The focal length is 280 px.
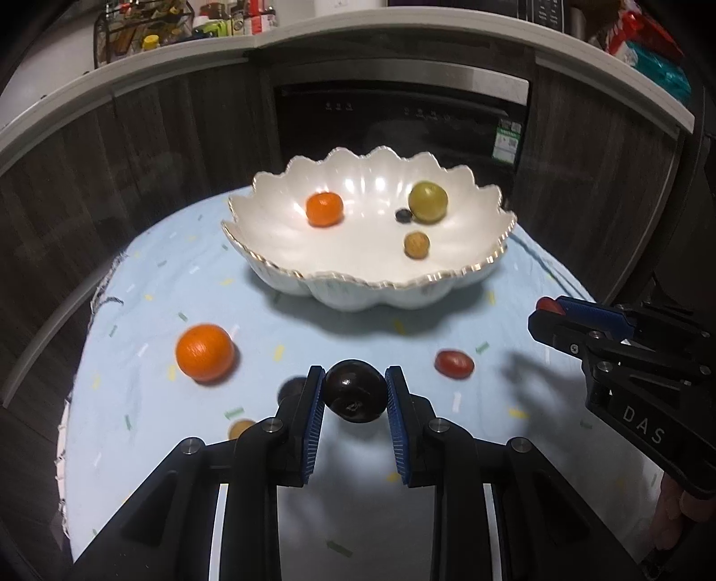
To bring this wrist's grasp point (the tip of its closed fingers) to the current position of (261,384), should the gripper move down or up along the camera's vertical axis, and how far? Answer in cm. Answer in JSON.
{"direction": "down", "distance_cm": 2.2}

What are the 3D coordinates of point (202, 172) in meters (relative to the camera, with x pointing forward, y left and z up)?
(0.527, 0.358, 0.316)

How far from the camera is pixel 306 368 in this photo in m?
0.197

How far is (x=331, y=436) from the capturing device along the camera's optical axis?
161 millimetres

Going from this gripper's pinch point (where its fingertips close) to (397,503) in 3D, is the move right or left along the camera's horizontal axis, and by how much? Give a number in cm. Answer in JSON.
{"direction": "right", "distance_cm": 2.6}

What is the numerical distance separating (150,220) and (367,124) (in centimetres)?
51.7

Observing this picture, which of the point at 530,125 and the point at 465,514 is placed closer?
the point at 465,514

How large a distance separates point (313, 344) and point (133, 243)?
36.2 centimetres

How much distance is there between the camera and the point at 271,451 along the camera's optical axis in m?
0.068

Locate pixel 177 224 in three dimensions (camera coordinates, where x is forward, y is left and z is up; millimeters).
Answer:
(357, 277, 129)

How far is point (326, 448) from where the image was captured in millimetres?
156

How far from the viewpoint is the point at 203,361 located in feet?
0.553

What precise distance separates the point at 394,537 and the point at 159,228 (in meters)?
0.487

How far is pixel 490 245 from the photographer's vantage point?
223 mm

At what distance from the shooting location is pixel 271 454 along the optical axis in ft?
0.222

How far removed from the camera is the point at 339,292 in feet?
0.566

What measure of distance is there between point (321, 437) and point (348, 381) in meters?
0.079

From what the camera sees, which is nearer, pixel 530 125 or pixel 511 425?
pixel 511 425

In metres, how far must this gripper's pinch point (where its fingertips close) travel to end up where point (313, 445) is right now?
0.050

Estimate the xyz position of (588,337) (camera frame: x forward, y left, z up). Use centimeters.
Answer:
(9.2, -10.8, -1.4)

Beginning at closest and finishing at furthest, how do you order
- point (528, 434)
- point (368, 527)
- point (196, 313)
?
point (368, 527) → point (528, 434) → point (196, 313)

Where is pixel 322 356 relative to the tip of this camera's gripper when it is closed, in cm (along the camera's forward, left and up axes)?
(7.4, 2.3, -0.3)

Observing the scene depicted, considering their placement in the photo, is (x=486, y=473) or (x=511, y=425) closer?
(x=486, y=473)

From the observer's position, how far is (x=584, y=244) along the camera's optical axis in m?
0.398

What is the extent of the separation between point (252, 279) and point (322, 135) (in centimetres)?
49.0

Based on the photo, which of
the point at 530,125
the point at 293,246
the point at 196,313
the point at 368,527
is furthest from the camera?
the point at 530,125

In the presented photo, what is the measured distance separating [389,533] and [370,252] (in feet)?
0.811
